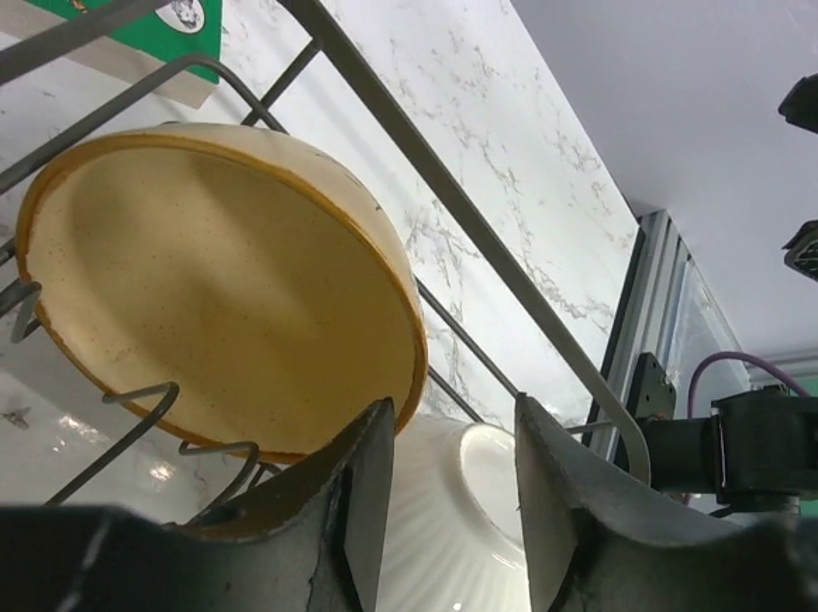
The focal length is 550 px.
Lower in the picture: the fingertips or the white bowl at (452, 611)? the white bowl at (452, 611)
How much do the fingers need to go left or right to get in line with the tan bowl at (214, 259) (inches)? 2.9 in to the left
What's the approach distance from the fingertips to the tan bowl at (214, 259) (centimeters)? 4.7 cm
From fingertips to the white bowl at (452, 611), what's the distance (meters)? 0.062 m
